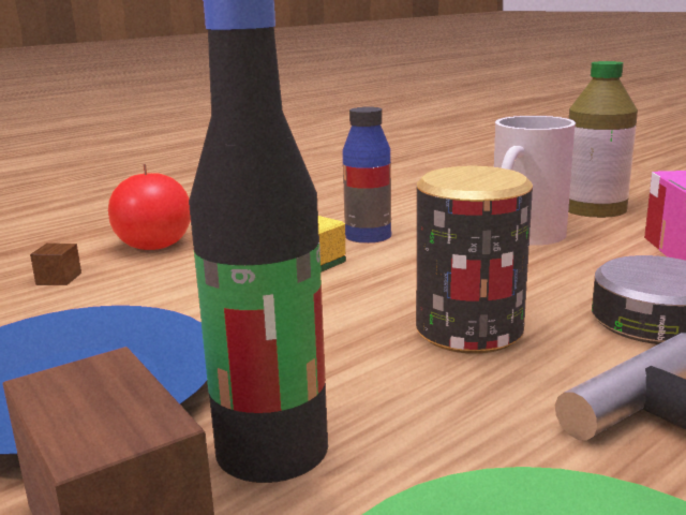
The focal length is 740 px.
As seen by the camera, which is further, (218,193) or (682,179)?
(682,179)

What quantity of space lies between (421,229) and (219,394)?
18.4 cm

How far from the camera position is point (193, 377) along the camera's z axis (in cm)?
44.0

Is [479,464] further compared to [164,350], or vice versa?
[164,350]

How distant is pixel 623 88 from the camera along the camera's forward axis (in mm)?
730

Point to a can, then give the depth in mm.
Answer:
(472,258), 461 mm

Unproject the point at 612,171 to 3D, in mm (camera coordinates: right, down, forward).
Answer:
(267, -86, 737)

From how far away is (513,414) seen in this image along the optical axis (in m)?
0.419

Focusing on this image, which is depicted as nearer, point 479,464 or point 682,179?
point 479,464

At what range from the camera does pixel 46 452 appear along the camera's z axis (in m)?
0.280

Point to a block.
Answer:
[56, 264]

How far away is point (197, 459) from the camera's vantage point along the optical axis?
11.53 inches

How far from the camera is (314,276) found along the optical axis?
1.145 ft

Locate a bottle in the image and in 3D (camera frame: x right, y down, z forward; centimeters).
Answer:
[257, 260], at (-3.8, 0.1, 32.7)

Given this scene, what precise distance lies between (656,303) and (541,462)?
163 mm

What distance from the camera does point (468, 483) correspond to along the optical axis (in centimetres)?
33.8

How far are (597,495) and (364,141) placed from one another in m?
0.413

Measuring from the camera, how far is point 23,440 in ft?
1.031

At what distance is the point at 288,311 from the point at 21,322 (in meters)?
0.263

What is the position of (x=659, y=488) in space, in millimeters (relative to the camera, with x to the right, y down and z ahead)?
(151, 110, 355)
